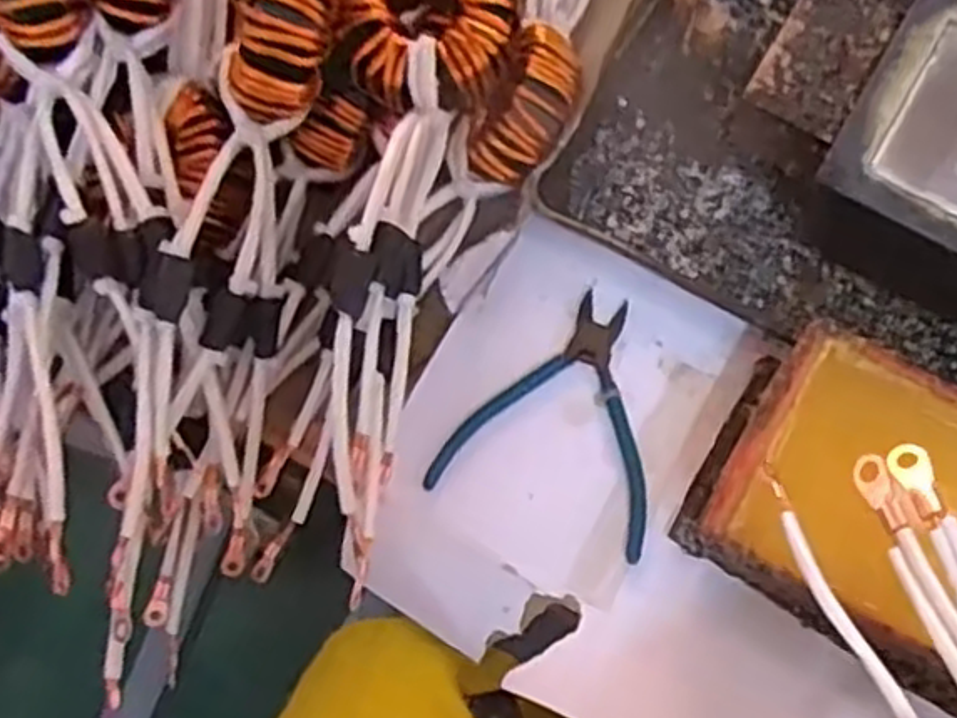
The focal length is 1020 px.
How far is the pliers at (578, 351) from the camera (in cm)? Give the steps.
Edges: (626, 301), (628, 566)
Real span across the view: about 14.9 cm
Span in pixels = sqrt((628 - 626)^2 + (566 - 301)^2) = 265 px
Distance from the camera = focal length * real span / span in pixels = 1020 * 14.9 / 265 = 57.4 cm
